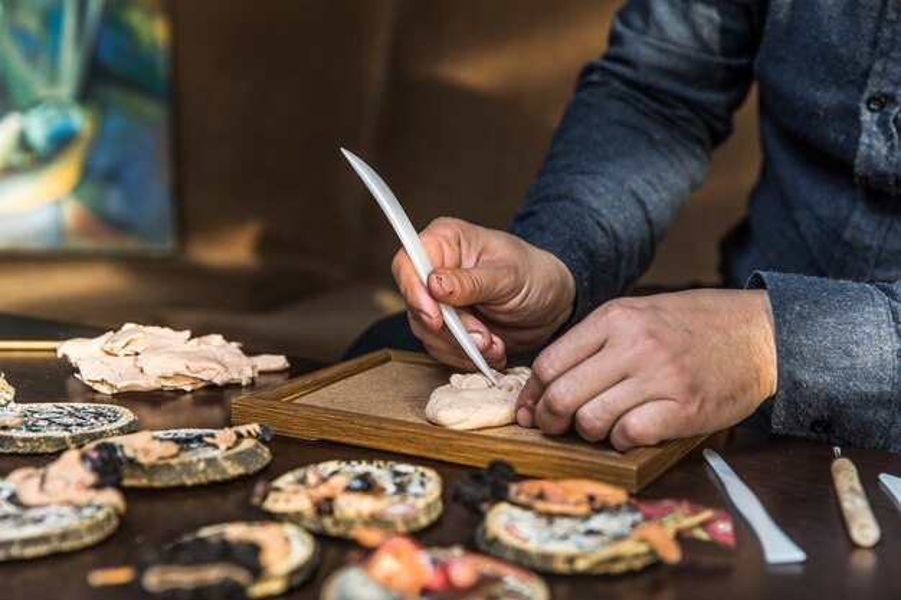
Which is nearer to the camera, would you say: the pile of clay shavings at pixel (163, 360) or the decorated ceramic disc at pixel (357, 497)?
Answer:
the decorated ceramic disc
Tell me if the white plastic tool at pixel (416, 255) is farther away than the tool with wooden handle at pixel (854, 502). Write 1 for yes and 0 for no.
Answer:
1
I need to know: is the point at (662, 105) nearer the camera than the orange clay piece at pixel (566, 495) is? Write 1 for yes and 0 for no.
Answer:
0
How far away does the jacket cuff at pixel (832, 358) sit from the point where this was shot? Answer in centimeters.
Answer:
around 127.6 cm
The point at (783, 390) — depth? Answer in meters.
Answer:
around 1.271 m
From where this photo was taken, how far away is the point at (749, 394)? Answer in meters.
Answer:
around 1.229 m
